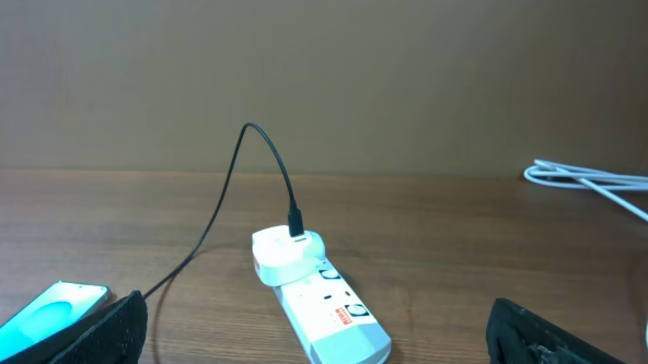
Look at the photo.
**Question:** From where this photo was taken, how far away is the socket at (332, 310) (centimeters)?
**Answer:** Somewhere near 31.1 cm.

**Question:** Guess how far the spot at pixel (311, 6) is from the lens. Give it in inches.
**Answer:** It's roughly 21.0 in from the lens.

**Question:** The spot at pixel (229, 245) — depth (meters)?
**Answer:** About 0.446 m.

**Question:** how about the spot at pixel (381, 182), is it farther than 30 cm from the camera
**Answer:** Yes

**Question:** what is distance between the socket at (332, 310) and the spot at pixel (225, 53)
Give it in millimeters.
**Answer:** approx 446 mm

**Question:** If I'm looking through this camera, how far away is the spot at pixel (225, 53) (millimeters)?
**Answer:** About 570 mm.

